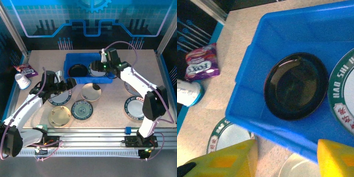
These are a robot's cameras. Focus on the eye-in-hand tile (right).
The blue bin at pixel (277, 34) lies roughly 12.3in from the fingertips.
